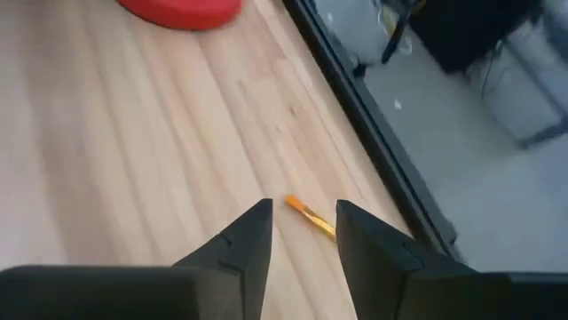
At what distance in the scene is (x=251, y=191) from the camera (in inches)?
9.63

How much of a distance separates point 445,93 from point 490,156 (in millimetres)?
519

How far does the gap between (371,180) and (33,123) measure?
0.292 m

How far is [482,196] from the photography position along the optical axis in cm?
170.3

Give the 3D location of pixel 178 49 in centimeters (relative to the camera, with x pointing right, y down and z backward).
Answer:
(-10.0, -10.9, -27.8)

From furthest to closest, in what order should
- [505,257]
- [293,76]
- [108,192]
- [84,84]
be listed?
1. [505,257]
2. [293,76]
3. [84,84]
4. [108,192]

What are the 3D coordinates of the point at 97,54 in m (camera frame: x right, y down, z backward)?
(-0.158, -0.091, -0.244)

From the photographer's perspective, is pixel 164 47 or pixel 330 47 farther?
pixel 330 47

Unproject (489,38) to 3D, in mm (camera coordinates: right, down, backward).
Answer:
(1342, -791, -1832)

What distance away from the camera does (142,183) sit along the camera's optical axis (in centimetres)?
21.4

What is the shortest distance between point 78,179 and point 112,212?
34 mm

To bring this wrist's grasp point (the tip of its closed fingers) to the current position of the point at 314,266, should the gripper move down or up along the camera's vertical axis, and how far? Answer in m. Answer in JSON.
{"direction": "down", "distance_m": 0.068}

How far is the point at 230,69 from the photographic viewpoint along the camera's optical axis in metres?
0.291

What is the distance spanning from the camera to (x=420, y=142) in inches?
66.99

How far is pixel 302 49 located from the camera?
13.60 inches

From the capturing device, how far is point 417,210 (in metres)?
0.287

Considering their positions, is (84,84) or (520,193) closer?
(84,84)

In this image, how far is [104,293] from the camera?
35 millimetres

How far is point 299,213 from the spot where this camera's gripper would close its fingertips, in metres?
0.146

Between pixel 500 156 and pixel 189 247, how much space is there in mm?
2348

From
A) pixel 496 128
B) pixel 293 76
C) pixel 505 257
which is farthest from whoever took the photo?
pixel 496 128

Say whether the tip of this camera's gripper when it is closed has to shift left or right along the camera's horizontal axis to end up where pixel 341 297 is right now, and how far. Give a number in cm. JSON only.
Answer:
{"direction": "right", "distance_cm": 3.9}

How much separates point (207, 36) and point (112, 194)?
186mm

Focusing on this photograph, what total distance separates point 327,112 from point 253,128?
93 millimetres

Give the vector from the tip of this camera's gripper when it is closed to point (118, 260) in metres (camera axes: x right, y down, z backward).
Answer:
(-0.118, 0.046, -0.080)

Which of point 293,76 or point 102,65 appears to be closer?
point 102,65

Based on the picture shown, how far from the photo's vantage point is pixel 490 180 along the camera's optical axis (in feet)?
5.894
